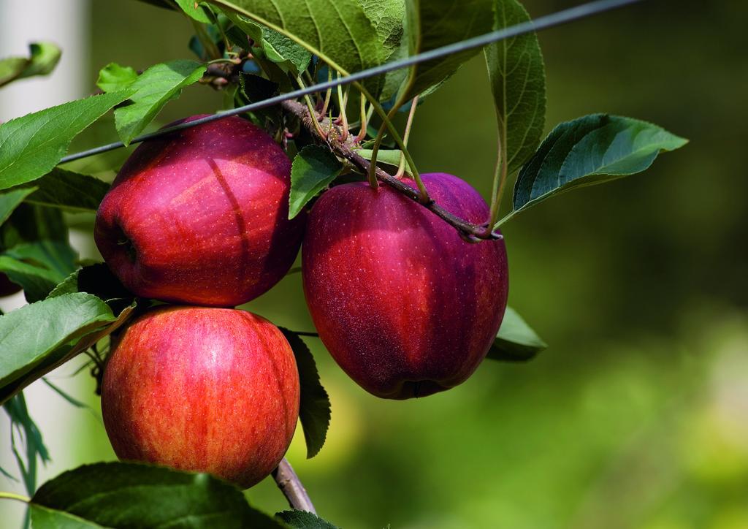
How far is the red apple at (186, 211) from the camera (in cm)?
208.5
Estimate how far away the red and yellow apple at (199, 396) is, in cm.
207.5
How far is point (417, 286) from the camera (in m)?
2.079
